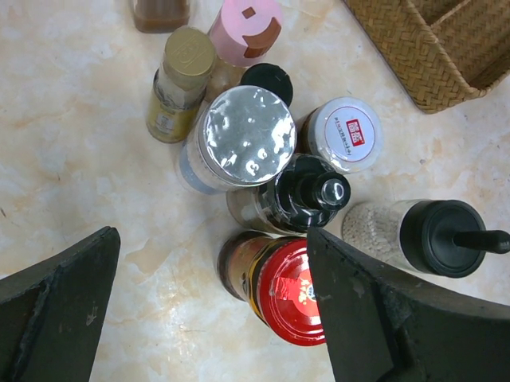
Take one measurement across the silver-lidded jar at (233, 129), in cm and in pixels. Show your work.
True span ≈ 5.6 cm
Edge pixels: (226, 90), (244, 187)
Apparent span = √((244 − 226)² + (187 − 90)²) = 99 px
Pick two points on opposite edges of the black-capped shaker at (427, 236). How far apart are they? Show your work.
True span ≈ 5.9 cm
Edge pixels: (427, 200), (427, 274)
Apparent span = 274 − 200 = 74 px
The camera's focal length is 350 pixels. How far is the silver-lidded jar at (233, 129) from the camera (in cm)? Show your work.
Distance from the camera = focal length × true span ÷ apparent span = 350 × 5.6 ÷ 99 = 19.8 cm
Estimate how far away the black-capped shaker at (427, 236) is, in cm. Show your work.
Distance from the camera = focal length × true span ÷ apparent span = 350 × 5.9 ÷ 74 = 27.9 cm
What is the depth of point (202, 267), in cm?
33.5
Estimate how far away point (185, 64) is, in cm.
18.9
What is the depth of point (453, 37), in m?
0.412
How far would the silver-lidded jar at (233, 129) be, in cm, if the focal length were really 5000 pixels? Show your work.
Distance from the camera = focal length × true span ÷ apparent span = 5000 × 5.6 ÷ 99 = 282.8 cm
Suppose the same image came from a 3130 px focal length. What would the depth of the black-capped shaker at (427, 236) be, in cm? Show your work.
Distance from the camera = focal length × true span ÷ apparent span = 3130 × 5.9 ÷ 74 = 249.6 cm
